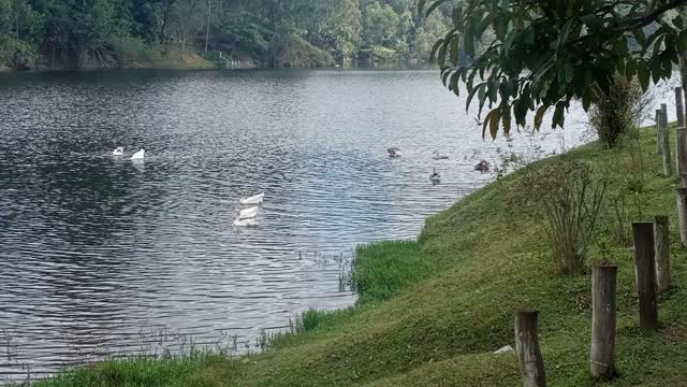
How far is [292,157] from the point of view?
40.1m

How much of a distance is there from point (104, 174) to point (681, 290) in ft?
94.3

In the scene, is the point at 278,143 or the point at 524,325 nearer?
the point at 524,325

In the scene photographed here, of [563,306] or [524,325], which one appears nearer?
[524,325]

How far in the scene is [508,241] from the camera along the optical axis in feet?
47.8

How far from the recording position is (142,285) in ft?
60.7

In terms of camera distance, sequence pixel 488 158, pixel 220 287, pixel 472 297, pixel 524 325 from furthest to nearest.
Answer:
pixel 488 158 > pixel 220 287 > pixel 472 297 > pixel 524 325

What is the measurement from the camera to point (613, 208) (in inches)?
543

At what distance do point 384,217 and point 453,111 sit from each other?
138ft

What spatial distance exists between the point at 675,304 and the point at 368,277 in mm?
9154

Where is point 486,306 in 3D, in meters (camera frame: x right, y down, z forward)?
(1.62, 1.28, 9.98)

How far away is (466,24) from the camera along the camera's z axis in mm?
4637

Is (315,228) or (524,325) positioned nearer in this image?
(524,325)

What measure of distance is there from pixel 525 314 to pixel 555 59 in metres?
2.42

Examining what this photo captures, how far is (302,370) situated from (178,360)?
296cm

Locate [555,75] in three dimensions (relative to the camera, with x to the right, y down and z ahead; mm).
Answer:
(1064, -590, 4430)

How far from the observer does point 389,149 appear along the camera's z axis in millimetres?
40062

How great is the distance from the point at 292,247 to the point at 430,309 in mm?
11573

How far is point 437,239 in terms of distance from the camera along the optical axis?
18703mm

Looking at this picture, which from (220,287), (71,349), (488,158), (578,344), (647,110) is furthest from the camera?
(488,158)

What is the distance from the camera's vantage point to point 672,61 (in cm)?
529

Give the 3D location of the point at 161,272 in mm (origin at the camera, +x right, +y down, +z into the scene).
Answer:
(-4041, 1752, 19594)

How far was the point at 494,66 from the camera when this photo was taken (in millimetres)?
4816
